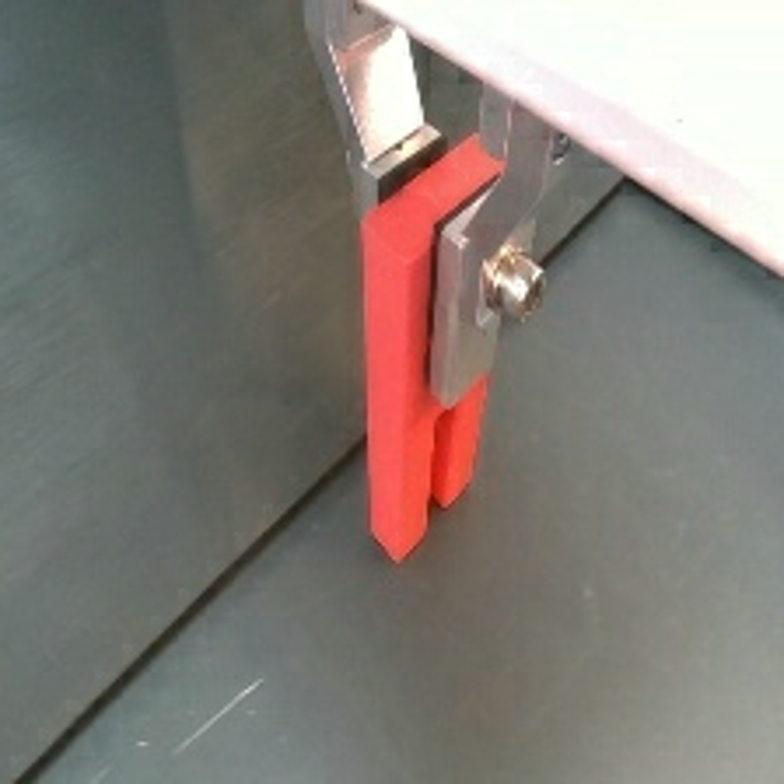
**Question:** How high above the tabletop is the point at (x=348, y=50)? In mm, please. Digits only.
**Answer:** 121

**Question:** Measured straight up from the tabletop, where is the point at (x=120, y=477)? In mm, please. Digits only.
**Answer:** 37

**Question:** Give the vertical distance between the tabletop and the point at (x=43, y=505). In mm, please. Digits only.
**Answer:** 42

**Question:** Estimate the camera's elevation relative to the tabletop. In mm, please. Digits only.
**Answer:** 174

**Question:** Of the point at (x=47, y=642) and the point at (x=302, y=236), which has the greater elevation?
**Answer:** point at (x=302, y=236)

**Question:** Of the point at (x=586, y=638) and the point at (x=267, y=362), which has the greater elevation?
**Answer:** point at (x=267, y=362)

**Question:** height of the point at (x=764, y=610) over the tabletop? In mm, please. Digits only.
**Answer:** 0

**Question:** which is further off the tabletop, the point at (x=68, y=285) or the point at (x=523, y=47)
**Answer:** point at (x=523, y=47)

